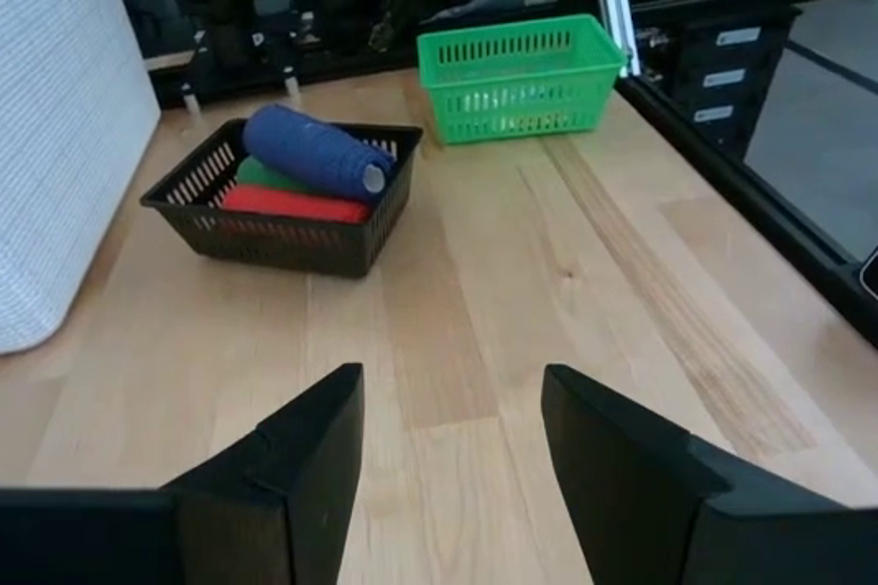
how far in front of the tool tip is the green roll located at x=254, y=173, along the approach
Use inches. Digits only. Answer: 11.1
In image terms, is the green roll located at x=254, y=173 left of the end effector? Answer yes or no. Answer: Yes.
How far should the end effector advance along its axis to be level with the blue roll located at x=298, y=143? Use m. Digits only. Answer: 0.251
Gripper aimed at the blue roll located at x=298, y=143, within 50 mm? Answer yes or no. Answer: No.
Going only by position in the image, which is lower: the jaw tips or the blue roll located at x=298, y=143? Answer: The jaw tips.
